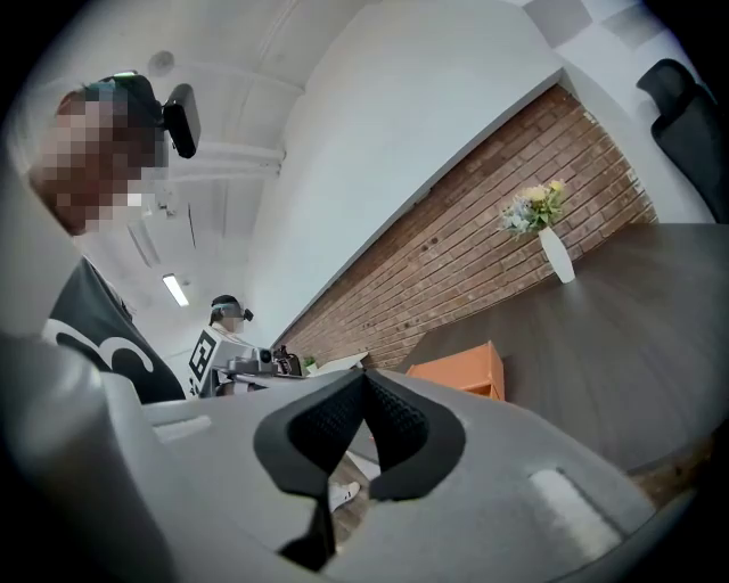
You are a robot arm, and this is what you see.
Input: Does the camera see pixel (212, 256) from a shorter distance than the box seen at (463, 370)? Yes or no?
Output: no
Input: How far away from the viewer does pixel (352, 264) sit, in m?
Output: 1.299 m
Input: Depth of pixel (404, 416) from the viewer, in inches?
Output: 2.7 in
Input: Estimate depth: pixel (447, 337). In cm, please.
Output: 74.4 cm
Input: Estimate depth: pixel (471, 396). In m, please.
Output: 0.067 m
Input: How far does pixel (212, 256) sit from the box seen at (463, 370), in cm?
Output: 354.2 cm
